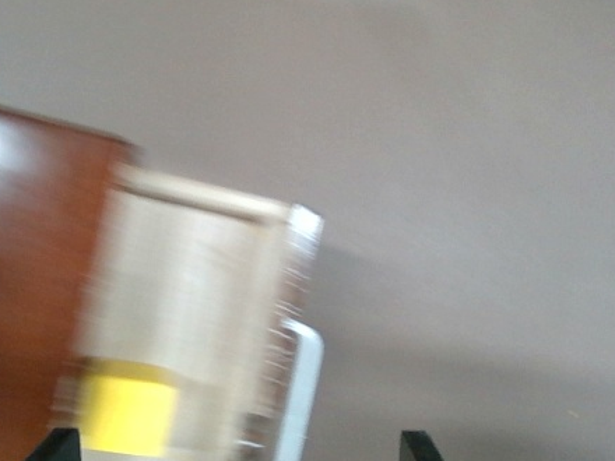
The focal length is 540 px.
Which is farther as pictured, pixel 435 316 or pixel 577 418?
pixel 577 418

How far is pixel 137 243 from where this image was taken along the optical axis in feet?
1.309

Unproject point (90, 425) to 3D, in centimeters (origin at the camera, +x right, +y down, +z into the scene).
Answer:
(-14.7, 13.2, 35.1)

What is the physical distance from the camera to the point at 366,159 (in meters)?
0.562

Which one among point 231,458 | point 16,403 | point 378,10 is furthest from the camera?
point 378,10

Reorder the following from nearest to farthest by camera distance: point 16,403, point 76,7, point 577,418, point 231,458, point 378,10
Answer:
point 16,403 < point 231,458 < point 76,7 < point 378,10 < point 577,418

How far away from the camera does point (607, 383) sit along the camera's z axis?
62.8cm

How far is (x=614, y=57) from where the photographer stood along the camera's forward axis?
2.090 feet

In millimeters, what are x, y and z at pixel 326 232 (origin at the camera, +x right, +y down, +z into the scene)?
(18, 3, 550)

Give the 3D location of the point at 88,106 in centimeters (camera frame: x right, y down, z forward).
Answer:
(-20.3, -11.5, 49.5)

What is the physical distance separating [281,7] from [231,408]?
384 mm

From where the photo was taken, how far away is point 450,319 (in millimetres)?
582

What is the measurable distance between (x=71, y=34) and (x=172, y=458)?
1.265ft

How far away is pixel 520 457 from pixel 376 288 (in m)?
0.255

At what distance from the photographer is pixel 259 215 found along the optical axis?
36.4cm

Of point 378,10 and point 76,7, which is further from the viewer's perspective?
point 378,10

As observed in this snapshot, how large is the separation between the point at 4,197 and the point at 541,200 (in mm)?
533

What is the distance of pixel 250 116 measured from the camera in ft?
1.749

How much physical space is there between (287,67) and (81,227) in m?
0.314

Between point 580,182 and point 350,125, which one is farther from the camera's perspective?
point 580,182

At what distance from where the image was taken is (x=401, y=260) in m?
0.569

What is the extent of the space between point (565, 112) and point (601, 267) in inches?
7.05

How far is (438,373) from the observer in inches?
22.73
